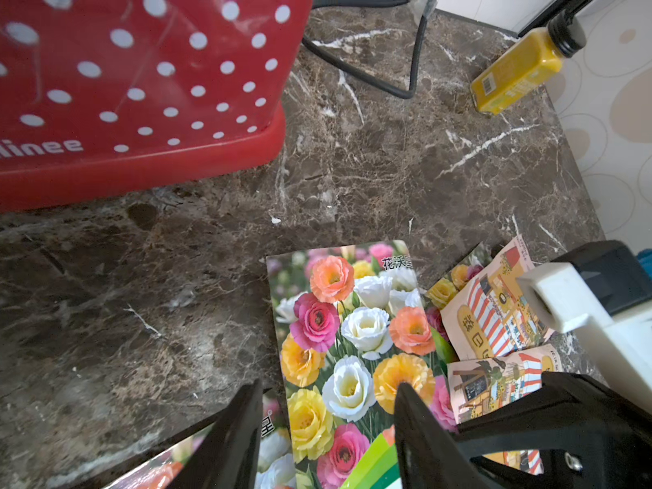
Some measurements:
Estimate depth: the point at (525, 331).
It's roughly 30.3 centimeters from the lens.
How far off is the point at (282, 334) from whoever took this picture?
Approximately 16.7 centimeters.
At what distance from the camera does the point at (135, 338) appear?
I'd estimate 15.9 centimeters.
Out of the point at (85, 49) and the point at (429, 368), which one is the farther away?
That would be the point at (429, 368).
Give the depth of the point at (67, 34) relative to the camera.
Somewhere near 8.3 centimeters.
